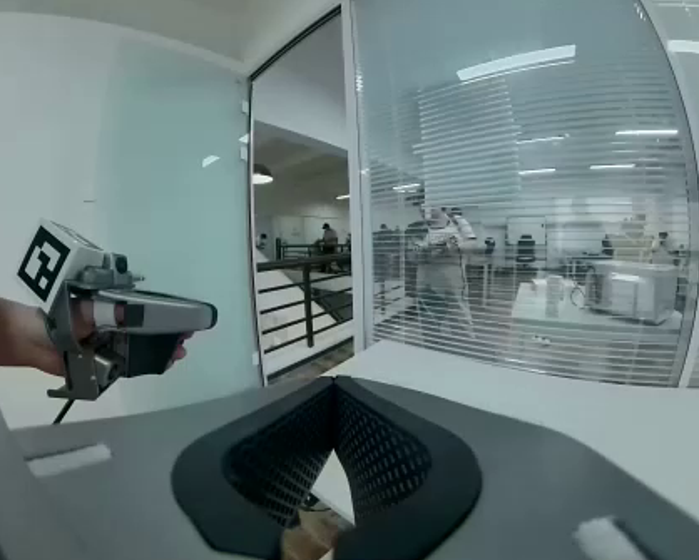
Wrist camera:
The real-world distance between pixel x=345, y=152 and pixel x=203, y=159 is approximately 1.65 m.
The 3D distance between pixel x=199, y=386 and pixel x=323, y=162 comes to 3.89 m.
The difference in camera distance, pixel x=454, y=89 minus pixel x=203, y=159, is -0.61 m.
